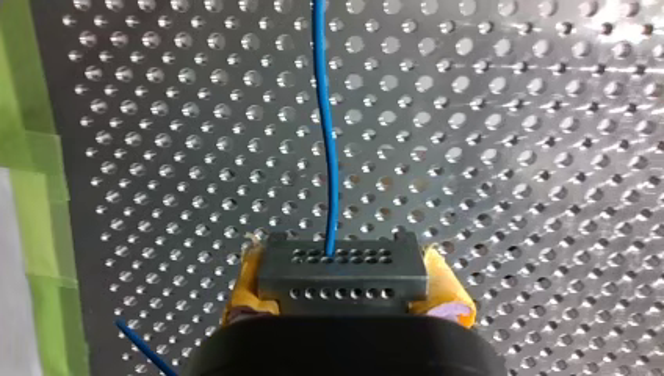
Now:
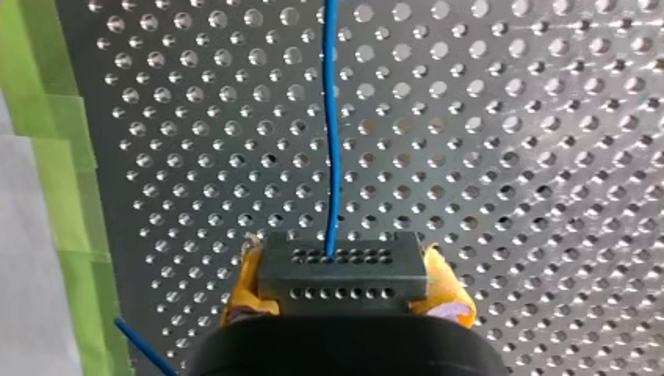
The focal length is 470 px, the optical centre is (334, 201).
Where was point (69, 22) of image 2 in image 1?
[50, 68]
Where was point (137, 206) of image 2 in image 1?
[104, 237]
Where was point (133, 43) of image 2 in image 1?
[109, 90]
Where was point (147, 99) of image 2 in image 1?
[119, 141]
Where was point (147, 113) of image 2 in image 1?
[118, 154]
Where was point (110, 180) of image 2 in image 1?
[80, 213]
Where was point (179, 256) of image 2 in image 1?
[141, 286]
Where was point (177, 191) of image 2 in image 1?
[142, 227]
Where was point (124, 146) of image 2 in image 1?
[95, 182]
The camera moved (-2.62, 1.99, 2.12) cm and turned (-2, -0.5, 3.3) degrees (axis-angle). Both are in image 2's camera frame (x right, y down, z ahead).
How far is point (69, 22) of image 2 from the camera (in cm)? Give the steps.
Same point in image 1: (50, 68)
Lens distortion: small
Corrected for the turn = (50, 68) rotated by (2, 0.5, -3.3) degrees = (45, 67)
Shift in y = 67 - 22 = 45 px
Pixels from centre = 67 - 201 = -134 px
Depth = (focal length × move down - pixels from centre × move ahead) / shift = (470 × 1.99 - (-134) × 2.12) / 45 = (935.3 - (-284.08)) / 45 = 1219.38 / 45 = 27.1 cm
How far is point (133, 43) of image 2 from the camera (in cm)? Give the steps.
Same point in image 1: (109, 90)
Lens distortion: small
Corrected for the turn = (109, 90) rotated by (2, 0.5, -3.3) degrees = (106, 86)
Shift in y = 86 - 43 = 43 px
Pixels from centre = 86 - 201 = -115 px
Depth = (focal length × move down - pixels from centre × move ahead) / shift = (470 × 1.99 - (-115) × 2.12) / 43 = (935.3 - (-243.8)) / 43 = 1179.1 / 43 = 27.4 cm
